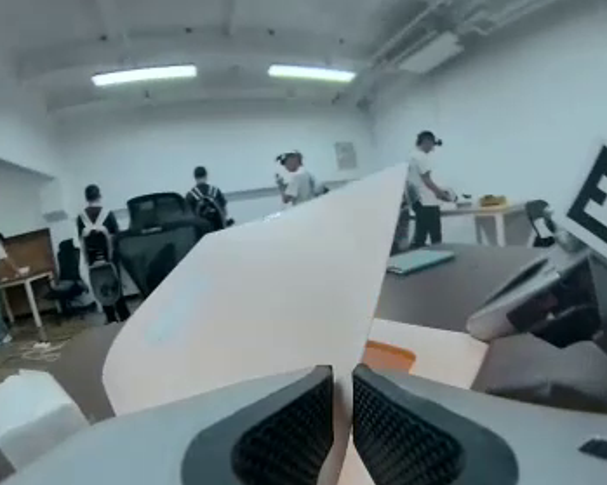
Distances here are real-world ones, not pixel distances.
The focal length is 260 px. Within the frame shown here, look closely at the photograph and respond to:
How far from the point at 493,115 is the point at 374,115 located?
2.483 meters

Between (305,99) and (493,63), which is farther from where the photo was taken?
(305,99)

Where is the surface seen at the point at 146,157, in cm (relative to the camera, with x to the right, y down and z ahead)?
(-252.7, -134.0, 385.9)

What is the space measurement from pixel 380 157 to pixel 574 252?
5.263 m

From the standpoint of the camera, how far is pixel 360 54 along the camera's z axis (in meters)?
3.606

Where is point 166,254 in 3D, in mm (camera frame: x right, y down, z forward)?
(-654, 59, 1200)

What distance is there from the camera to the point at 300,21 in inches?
111.10

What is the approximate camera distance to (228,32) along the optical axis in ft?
9.068

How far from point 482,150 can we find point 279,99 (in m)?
3.477

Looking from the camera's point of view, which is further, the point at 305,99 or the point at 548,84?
the point at 305,99

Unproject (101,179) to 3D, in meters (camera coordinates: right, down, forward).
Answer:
(-3.216, -0.963, 3.660)

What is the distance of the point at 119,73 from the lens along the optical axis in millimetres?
2365

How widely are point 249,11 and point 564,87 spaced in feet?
12.196

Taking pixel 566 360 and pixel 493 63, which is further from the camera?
pixel 493 63

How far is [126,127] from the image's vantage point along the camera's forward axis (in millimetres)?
3679

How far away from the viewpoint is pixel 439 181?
3748 millimetres

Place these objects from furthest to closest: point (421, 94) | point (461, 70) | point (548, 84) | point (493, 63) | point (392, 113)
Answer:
point (392, 113) → point (421, 94) → point (461, 70) → point (493, 63) → point (548, 84)

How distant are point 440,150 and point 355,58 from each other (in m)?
1.972

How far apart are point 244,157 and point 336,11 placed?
264.4 cm

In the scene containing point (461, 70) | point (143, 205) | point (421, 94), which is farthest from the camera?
point (421, 94)

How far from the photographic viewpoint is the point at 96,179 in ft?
11.910

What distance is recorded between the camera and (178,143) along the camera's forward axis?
3.991m

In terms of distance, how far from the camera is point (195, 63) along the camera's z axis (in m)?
3.190
